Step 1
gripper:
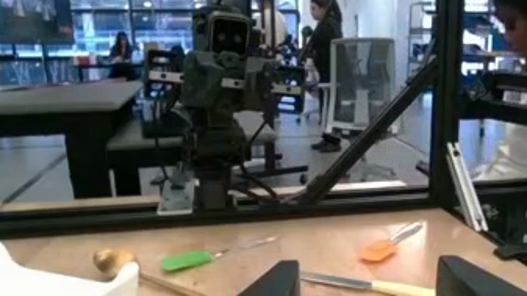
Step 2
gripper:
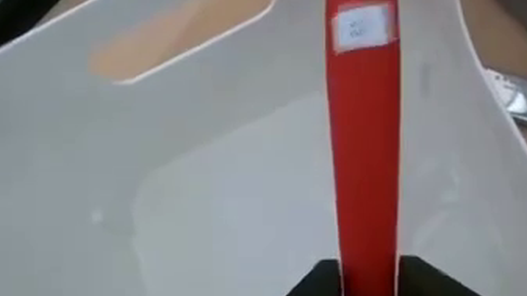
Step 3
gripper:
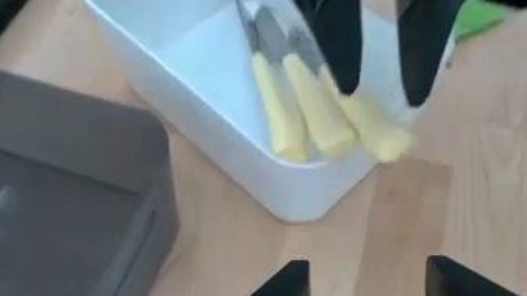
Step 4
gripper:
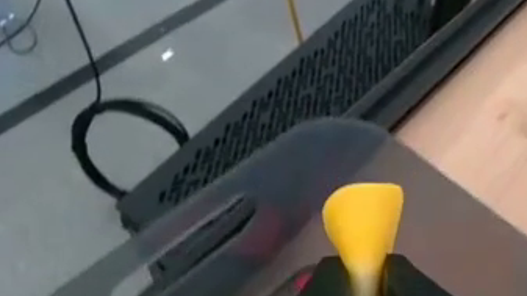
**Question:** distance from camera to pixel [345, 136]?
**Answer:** approx. 0.25 m

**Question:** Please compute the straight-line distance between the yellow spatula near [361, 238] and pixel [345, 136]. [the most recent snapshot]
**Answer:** approx. 0.15 m

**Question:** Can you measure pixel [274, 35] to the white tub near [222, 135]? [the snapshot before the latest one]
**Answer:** approx. 0.11 m

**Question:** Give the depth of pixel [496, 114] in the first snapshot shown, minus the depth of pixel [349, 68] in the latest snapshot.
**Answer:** 0.20 m

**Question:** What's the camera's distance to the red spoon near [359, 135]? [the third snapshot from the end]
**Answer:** approx. 0.09 m

